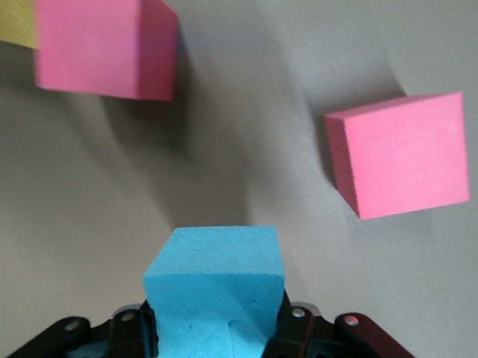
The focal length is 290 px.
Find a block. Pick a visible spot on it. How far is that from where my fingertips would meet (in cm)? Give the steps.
Where the fingertips would meet: at (221, 285), depth: about 16.4 cm
Block: at (213, 283), depth: about 11.1 cm
Ahead = object depth - fingertip depth = 11.1 - 16.4 = -5.3 cm
Right of the fingertips: about 0.0 cm
Down from the fingertips: about -2.0 cm
Straight-line distance = sqrt(ahead^2 + right^2 + down^2) = sqrt((-5.3)^2 + 0.0^2 + (-2.0)^2) = 5.7 cm
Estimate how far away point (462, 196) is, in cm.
15.4
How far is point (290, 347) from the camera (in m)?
0.09
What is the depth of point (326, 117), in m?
0.20
